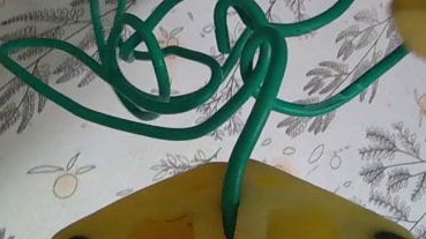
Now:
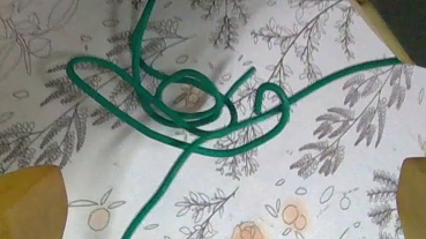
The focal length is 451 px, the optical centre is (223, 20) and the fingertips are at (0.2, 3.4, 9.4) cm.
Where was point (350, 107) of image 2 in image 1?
[343, 61]
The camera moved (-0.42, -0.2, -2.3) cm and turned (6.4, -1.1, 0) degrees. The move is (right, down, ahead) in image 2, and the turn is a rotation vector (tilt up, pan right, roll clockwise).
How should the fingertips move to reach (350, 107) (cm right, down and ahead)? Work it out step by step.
Match in image 1: (343, 61)
Lens distortion: small
Corrected for the turn = (343, 61) rotated by (-6.4, 1.1, 0) degrees = (354, 113)
Parallax in y = 113 - 107 = 6 px, too small to triangulate
Estimated depth ≈ 24.1 cm
Right of the camera = (x - centre x) * depth / focal length = (350 - 223) * 24.1 / 451 = 6.8 cm
Down from the camera = (y - centre y) * depth / focal length = (107 - 20) * 24.1 / 451 = 4.6 cm
From the fingertips = (right, down, depth) - fingertips = (6.8, 4.6, 24.1) - (0.2, 3.4, 9.4) = (6.6, 1.2, 14.7) cm
Between the fingers? no
